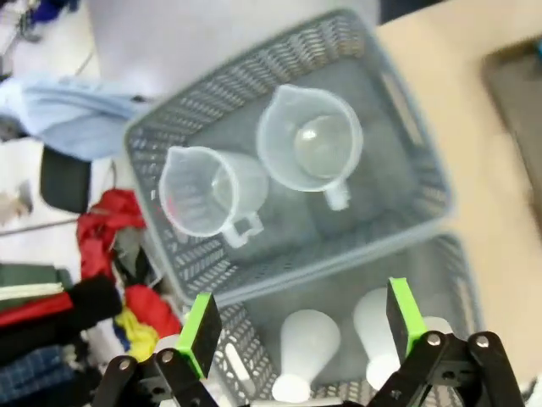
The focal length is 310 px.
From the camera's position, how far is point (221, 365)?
0.350 m

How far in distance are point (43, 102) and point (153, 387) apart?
4.069 ft

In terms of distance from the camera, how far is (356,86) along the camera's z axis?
1.189 feet

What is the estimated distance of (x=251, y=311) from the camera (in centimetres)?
44.2

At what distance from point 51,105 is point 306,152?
108.1cm

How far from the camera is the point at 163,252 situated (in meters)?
0.331

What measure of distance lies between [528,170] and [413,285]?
22.6 centimetres

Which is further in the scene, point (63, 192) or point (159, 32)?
point (159, 32)

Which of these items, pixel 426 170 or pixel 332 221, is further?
pixel 332 221

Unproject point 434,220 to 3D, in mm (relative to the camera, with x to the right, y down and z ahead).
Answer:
(142, 10, 247)

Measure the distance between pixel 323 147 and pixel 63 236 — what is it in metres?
2.126

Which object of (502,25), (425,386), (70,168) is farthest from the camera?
(70,168)

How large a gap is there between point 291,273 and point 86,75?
2.074m

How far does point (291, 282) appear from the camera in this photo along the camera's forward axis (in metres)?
0.288

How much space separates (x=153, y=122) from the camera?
34.6cm

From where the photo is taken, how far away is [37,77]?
864 mm

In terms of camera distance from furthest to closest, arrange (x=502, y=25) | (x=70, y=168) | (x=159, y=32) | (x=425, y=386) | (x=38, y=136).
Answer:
(x=159, y=32) > (x=70, y=168) > (x=38, y=136) > (x=502, y=25) > (x=425, y=386)

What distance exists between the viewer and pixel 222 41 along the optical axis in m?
1.349

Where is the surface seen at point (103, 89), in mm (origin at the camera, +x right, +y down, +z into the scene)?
(-733, -513, 1124)

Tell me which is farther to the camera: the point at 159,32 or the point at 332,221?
the point at 159,32

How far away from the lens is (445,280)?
354 mm

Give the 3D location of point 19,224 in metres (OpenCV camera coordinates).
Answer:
(-2.252, 0.142, 2.073)

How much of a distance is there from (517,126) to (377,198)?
22.4 centimetres
